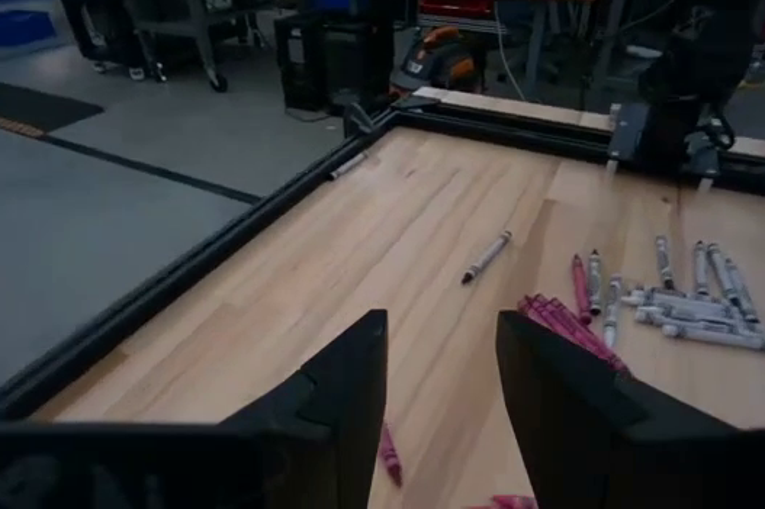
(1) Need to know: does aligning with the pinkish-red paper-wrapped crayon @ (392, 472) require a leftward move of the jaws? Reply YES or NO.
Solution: YES
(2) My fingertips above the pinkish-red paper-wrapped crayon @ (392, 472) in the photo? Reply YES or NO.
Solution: YES
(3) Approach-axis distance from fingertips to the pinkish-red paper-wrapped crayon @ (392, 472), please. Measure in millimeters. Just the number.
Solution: 121
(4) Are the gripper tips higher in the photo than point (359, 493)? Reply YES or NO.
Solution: YES
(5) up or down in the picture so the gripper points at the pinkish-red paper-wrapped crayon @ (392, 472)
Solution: down
